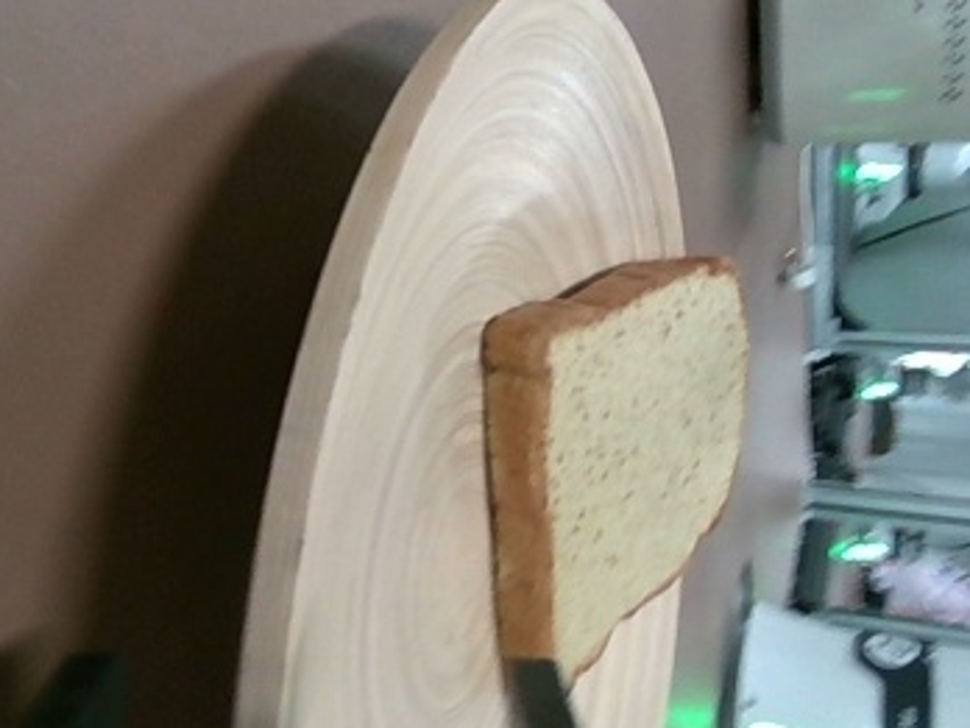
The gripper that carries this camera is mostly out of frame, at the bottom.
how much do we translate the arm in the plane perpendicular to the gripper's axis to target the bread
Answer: Right: 7.5 cm; up: 2.9 cm
